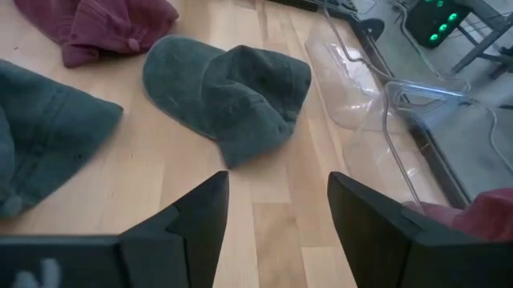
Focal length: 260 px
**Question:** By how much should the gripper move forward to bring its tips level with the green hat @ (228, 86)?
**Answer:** 216 mm

